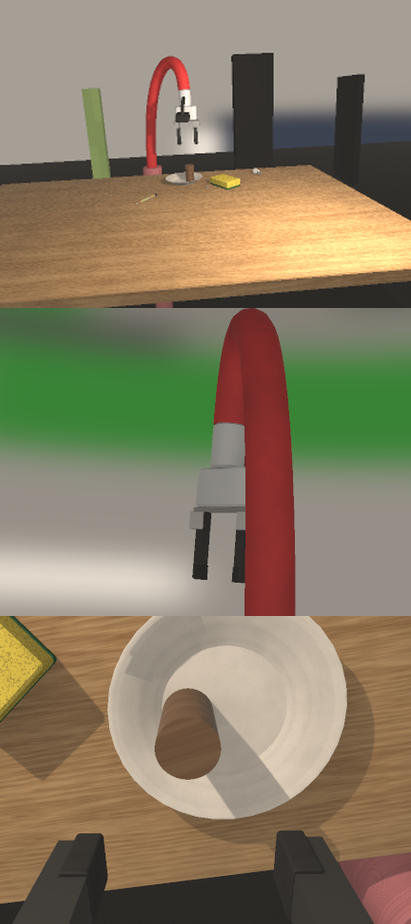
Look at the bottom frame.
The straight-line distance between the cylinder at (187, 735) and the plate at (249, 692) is 0.079 m.
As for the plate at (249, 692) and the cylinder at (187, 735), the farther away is the plate.
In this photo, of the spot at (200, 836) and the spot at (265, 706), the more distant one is the spot at (200, 836).
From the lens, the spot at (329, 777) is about 0.294 m away.
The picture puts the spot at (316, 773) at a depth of 0.268 m.
